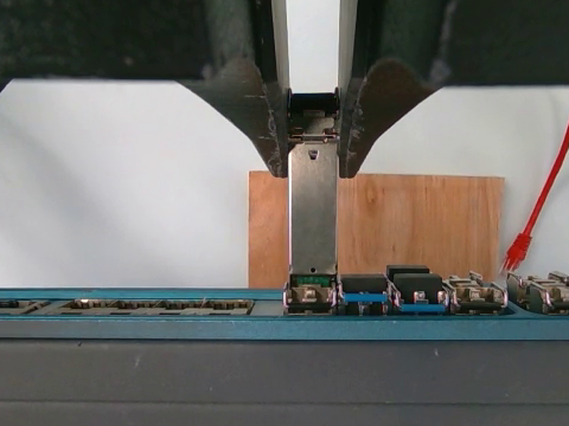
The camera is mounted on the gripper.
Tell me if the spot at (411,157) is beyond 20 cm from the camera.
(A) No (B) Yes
(B) Yes
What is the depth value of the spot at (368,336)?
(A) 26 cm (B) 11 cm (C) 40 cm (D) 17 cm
(B) 11 cm
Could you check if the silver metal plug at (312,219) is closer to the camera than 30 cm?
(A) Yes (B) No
(A) Yes
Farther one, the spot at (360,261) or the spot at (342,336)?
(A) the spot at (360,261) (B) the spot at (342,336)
(A) the spot at (360,261)
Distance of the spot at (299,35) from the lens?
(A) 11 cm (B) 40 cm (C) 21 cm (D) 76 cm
(B) 40 cm
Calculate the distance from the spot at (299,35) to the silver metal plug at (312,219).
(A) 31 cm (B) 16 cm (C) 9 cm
(A) 31 cm
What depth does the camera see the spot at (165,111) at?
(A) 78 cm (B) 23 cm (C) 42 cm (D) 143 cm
(C) 42 cm
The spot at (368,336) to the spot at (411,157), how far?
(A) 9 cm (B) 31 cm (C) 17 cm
(B) 31 cm
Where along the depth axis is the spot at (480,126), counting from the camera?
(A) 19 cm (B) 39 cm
(B) 39 cm
